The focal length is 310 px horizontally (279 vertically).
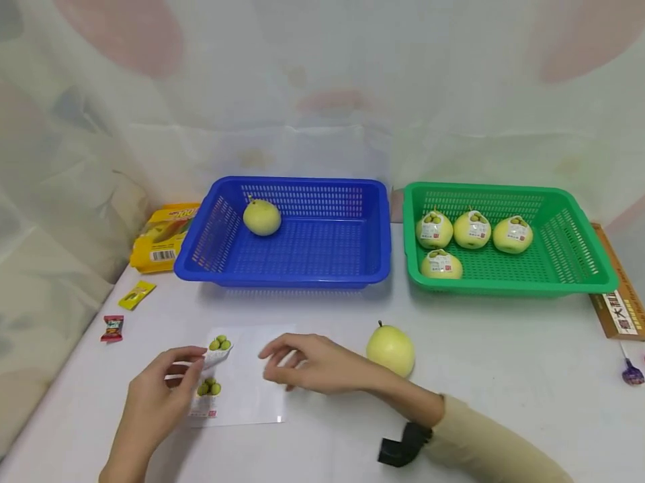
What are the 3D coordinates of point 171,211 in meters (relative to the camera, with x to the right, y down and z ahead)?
(-0.327, -0.074, 0.753)

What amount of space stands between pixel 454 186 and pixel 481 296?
0.821ft

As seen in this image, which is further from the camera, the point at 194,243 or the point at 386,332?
the point at 194,243

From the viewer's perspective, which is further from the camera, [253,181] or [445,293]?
[253,181]

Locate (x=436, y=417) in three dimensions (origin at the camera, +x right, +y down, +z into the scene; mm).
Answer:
(132, 228, 352)

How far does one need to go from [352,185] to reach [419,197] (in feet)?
0.475

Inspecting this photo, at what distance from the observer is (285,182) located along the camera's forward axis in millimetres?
685

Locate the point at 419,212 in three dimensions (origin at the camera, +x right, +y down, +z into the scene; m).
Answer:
(0.211, -0.070, 0.669)

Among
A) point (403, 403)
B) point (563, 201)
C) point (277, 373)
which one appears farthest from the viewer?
point (563, 201)

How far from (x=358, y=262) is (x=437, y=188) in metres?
0.235

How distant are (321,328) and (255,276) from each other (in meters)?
0.176

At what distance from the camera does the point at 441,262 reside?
540mm

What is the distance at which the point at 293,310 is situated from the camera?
0.601 m

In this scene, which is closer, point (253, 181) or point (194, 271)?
point (194, 271)

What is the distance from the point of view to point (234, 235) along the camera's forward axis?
71.4 centimetres

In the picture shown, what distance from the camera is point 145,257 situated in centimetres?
64.7

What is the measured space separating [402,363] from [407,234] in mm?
243

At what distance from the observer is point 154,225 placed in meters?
0.720

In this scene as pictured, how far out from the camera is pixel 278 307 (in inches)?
23.94

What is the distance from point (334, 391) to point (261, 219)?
1.344 feet

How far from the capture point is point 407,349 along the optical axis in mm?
469

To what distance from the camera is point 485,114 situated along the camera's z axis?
49.1 centimetres

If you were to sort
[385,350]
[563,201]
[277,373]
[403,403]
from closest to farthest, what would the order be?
1. [403,403]
2. [277,373]
3. [385,350]
4. [563,201]
